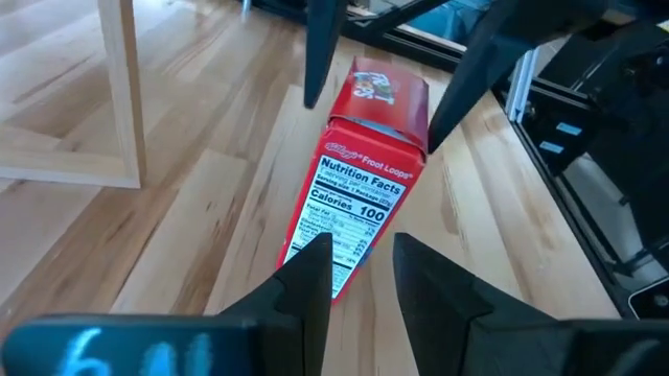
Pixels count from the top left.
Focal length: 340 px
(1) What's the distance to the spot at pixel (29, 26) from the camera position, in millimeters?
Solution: Approx. 311 millimeters.
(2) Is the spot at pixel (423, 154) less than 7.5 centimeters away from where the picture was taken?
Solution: No.
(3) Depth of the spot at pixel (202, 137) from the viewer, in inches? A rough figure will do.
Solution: Approx. 11 inches.
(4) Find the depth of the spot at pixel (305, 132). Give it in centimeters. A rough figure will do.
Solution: Approx. 33 centimeters.
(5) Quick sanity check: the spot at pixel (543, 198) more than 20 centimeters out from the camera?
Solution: Yes.
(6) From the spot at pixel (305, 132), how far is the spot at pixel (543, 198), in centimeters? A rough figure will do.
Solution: Approx. 27 centimeters.
